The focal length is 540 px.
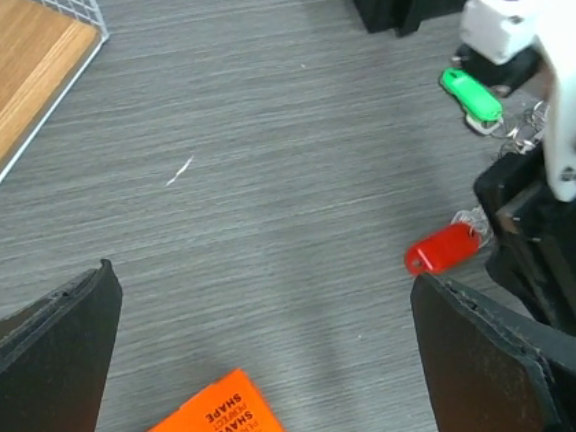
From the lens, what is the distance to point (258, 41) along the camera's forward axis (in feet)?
1.22

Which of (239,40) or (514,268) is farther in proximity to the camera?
(239,40)

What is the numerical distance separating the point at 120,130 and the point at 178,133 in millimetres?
37

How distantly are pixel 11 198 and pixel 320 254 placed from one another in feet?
0.61

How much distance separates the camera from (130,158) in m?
0.33

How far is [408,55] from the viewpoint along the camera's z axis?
374 mm

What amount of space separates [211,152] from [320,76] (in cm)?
9.2

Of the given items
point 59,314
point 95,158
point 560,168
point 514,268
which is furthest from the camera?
point 95,158

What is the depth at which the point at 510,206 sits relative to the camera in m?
0.20

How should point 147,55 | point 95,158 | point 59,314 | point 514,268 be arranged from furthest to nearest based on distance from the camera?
point 147,55, point 95,158, point 514,268, point 59,314

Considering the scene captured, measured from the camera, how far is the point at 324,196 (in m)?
0.33

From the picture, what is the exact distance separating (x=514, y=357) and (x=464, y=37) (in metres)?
0.13

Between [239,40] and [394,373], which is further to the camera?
[239,40]

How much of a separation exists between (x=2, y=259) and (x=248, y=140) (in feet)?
0.53

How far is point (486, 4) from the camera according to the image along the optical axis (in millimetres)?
168

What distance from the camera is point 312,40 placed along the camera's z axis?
37.4 centimetres

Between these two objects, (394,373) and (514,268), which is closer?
(514,268)

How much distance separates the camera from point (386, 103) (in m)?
0.36

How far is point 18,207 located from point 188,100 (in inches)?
4.82

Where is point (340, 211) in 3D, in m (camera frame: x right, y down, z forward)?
(0.032, -0.002, 0.327)

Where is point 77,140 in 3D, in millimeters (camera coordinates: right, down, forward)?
(-131, -47, 333)

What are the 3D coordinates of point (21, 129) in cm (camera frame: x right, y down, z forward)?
(-16.0, -5.2, 32.0)

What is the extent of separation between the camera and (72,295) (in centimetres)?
11.8
